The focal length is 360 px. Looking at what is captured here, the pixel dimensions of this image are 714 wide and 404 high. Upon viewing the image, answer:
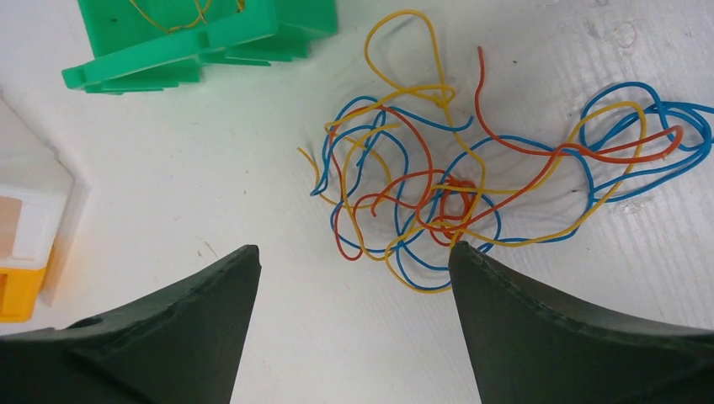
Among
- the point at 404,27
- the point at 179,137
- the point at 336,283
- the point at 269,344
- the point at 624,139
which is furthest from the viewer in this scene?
the point at 269,344

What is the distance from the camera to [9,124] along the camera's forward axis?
1.164 ft

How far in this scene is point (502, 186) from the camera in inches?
7.78

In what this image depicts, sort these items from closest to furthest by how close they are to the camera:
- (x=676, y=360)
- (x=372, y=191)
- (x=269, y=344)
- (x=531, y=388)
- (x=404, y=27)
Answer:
1. (x=676, y=360)
2. (x=531, y=388)
3. (x=404, y=27)
4. (x=372, y=191)
5. (x=269, y=344)

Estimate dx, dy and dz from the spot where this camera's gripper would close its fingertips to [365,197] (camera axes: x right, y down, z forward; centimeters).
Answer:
(0.7, -2.3, 8.4)

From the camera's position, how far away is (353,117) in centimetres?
21.9

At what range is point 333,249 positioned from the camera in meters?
0.257

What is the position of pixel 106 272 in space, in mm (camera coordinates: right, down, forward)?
(-274, 73, 392)

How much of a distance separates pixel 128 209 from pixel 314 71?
0.789 feet

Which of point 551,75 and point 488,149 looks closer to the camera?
point 551,75

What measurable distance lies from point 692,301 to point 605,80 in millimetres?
116

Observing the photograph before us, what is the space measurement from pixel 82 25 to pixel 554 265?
39.2cm

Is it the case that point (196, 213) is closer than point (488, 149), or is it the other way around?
point (488, 149)

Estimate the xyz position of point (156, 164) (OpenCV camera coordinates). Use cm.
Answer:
(-17.1, -3.5, 30.7)

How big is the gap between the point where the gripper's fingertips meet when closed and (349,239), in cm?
10.0

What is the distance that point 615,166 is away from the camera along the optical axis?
173 mm

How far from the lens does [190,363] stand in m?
0.087

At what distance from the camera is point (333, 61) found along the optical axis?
216 millimetres

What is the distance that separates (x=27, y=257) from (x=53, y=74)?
19.0cm

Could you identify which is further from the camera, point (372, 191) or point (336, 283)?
point (336, 283)

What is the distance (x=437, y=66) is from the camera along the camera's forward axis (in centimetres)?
19.2

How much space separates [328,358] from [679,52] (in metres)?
0.282

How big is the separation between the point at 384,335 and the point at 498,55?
194mm

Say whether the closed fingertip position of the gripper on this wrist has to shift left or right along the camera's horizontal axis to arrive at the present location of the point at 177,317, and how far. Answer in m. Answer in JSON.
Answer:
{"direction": "left", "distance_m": 0.039}

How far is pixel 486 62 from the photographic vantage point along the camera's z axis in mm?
183

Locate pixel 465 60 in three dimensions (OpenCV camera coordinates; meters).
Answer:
(0.055, -0.075, 0.186)

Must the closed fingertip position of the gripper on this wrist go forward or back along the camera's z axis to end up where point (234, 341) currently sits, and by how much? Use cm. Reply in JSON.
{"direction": "back", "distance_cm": 3.3}
